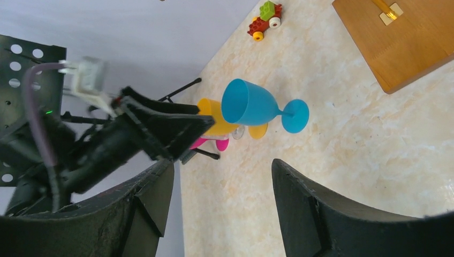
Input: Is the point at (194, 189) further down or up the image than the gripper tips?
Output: down
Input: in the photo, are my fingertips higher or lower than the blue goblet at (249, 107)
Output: lower
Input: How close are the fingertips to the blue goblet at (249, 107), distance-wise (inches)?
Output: 9.8 in
